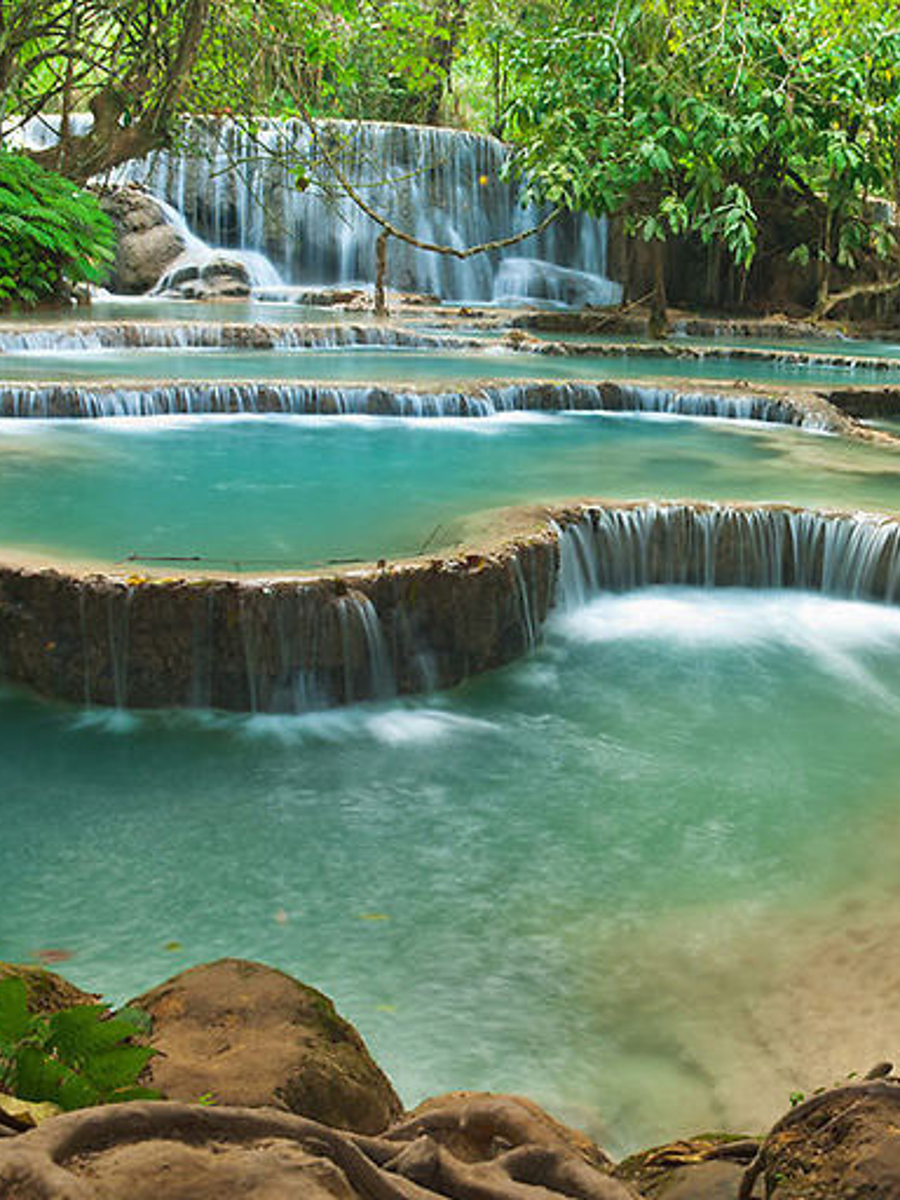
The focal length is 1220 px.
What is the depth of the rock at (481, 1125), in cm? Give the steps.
Edges: (383, 1136), (598, 1146)
True size: about 35.7 cm
Size in pixels = sqrt((598 - 383)^2 + (1146 - 1136)^2) = 215 px
Depth = focal length * true size / size in pixels = 1220 * 35.7 / 215 = 202.6 cm
